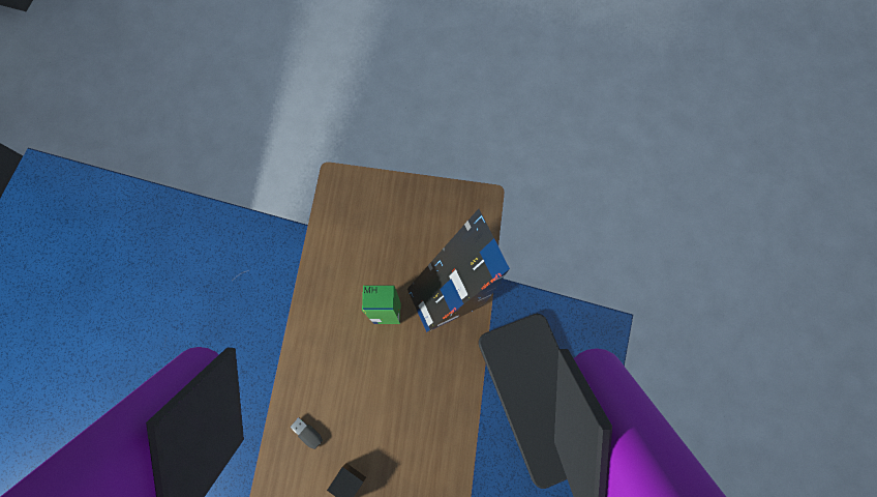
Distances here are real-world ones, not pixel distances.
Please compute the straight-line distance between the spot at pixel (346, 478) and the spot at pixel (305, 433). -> About 62 mm
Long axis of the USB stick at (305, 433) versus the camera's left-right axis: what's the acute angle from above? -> About 40°
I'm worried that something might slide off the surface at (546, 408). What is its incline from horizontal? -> About 0°
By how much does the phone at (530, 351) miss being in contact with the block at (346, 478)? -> About 152 mm
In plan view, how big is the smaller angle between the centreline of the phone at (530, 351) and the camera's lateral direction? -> About 69°
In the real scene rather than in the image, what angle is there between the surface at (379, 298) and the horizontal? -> About 0°
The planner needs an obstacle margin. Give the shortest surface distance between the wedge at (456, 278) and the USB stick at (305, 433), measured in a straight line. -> About 147 mm
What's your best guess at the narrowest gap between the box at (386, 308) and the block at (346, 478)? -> About 140 mm
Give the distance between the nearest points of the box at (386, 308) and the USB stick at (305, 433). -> About 118 mm
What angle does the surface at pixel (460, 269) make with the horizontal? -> About 70°
